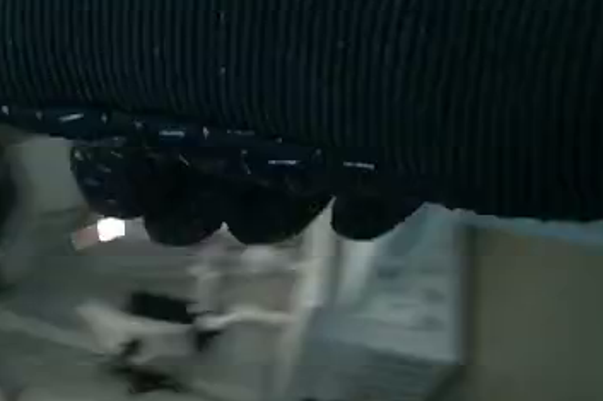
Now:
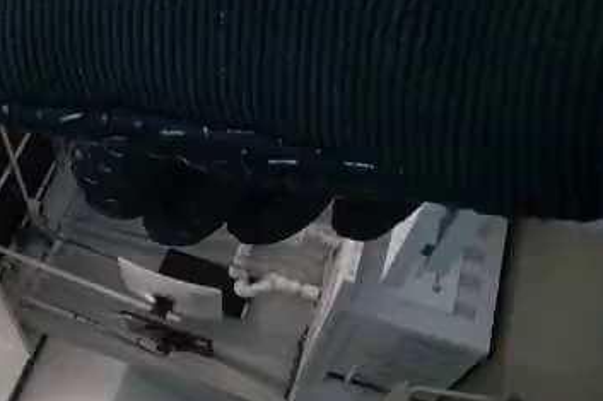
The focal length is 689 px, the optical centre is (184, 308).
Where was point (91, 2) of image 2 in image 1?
moved
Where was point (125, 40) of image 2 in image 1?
moved
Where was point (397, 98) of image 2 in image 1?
on the gripper
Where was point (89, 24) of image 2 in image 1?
moved
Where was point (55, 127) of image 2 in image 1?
on the gripper
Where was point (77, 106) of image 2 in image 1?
on the gripper
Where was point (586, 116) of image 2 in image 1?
on the gripper
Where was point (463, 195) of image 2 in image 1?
on the gripper
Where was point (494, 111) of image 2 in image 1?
on the gripper
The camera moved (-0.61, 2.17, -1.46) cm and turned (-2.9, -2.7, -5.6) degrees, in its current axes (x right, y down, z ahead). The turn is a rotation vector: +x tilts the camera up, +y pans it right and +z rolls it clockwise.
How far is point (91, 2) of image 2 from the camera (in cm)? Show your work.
In image 1: it moved, so can't triangulate
Estimated depth ≈ 8.4 cm
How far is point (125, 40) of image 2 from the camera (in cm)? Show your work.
In image 1: it moved, so can't triangulate
Estimated depth ≈ 8.3 cm
